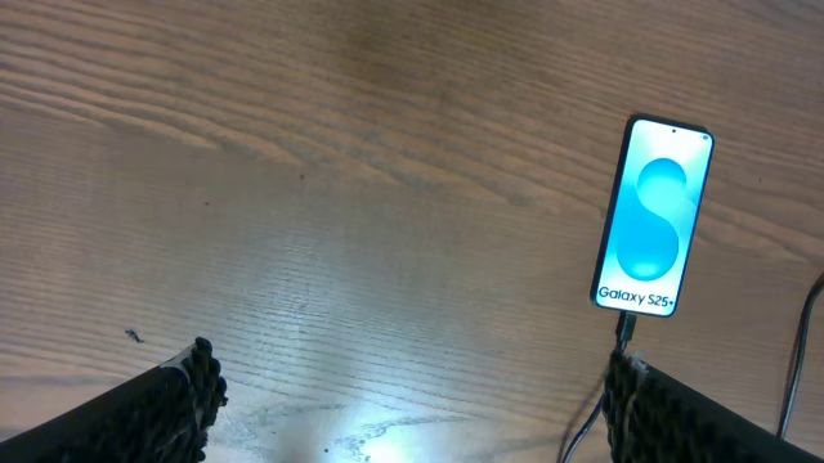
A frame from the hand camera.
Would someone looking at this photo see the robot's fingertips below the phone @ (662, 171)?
Yes.

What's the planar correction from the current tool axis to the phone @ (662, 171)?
Move 0.200 metres right and 0.032 metres down.

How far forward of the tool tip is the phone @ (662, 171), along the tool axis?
0.254 metres from the fingertips.

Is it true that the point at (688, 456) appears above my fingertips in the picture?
No.

